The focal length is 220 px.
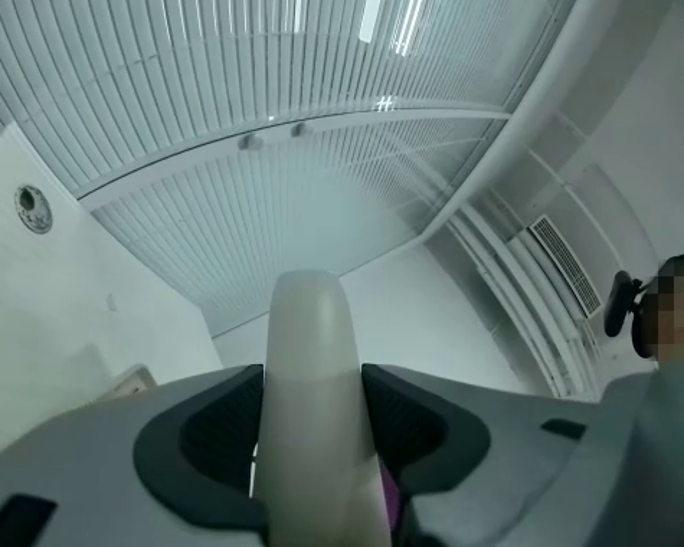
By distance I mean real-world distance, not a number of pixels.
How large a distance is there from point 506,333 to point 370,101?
2.33 metres

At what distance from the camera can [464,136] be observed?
832mm

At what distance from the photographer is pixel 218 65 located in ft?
0.67

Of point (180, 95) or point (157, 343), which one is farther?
point (157, 343)

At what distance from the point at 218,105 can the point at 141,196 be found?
0.23 meters

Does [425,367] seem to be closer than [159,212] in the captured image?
No

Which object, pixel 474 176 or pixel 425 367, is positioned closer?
pixel 474 176

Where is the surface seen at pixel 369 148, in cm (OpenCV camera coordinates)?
(8.6, -36.5, 58.2)

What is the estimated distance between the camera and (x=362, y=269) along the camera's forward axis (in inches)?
62.35

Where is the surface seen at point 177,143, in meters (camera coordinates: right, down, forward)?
(-0.273, -0.218, 0.268)

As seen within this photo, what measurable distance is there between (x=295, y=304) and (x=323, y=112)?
17.57 inches

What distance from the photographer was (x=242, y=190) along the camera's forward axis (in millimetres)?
451

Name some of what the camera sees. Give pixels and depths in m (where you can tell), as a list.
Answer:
- handset (308, 367): 0.095 m
- fitting (35, 208)

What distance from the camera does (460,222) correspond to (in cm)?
178.5

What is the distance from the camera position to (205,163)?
333mm

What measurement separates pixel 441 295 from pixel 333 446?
1892 millimetres

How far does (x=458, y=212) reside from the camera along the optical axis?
5.802 ft

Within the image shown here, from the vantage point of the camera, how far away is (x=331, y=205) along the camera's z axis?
72.4 centimetres
